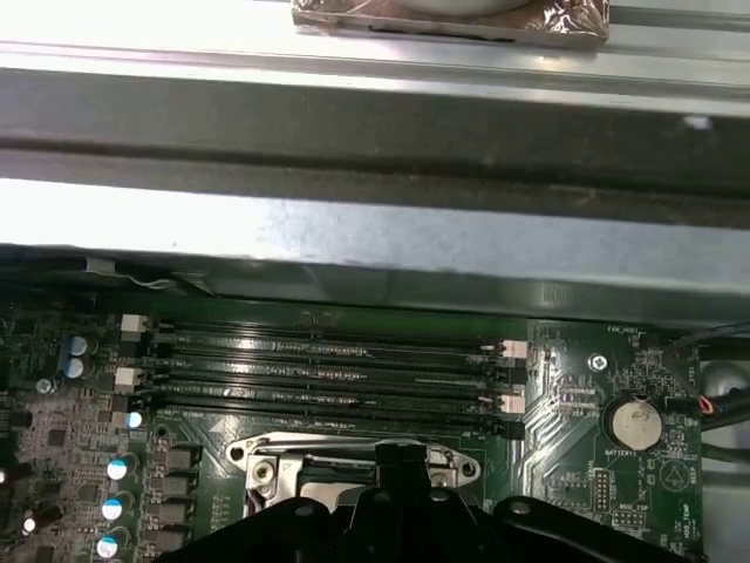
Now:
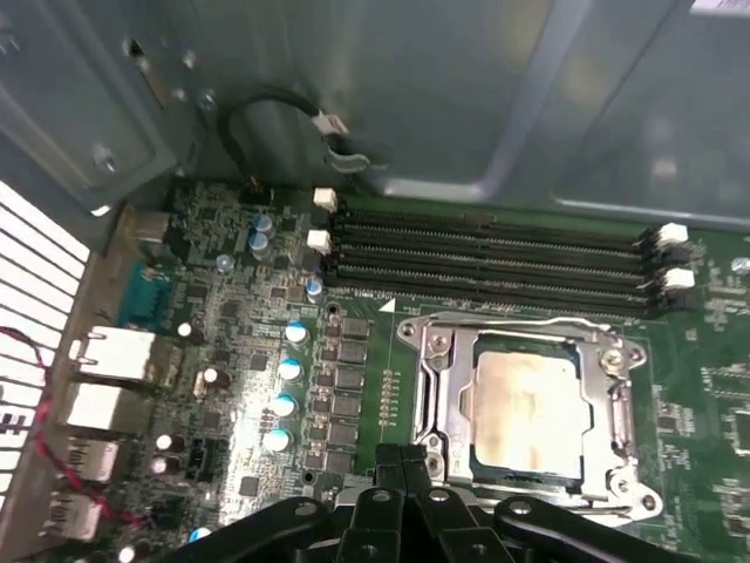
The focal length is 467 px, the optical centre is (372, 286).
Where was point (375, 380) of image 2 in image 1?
[206, 504]
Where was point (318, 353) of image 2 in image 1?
[148, 480]
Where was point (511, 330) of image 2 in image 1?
[338, 454]
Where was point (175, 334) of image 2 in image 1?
[1, 468]
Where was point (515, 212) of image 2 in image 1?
[356, 311]
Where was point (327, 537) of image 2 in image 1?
on the gripper
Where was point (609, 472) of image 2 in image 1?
out of view
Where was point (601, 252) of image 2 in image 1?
[446, 357]
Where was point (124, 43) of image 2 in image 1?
out of view
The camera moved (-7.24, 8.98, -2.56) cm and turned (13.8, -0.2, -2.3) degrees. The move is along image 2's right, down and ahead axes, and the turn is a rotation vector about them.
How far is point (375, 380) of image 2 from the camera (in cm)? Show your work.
In image 1: (206, 504)
Lens distortion: small
Without the rotation = (206, 504) rotated by (-13.8, 0.2, 2.3) degrees = (169, 653)
Shift in y = 653 - 380 = 273 px
Pixels from centre = 653 - 286 = 367 px
Depth = (focal length * move down - pixels from centre * move ahead) / shift = (467 * 8.98 - 367 * (-2.56)) / 273 = (4193.66 - (-939.52)) / 273 = 5133.18 / 273 = 18.8 cm
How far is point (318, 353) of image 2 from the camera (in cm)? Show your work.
In image 1: (148, 480)
Lens distortion: small
Without the rotation = (148, 480) rotated by (-13.8, 0.2, 2.3) degrees = (107, 618)
Shift in y = 618 - 353 = 265 px
Pixels from centre = 618 - 286 = 332 px
Depth = (focal length * move down - pixels from centre * move ahead) / shift = (467 * 8.98 - 332 * (-2.56)) / 265 = (4193.66 - (-849.92)) / 265 = 5043.58 / 265 = 19.0 cm
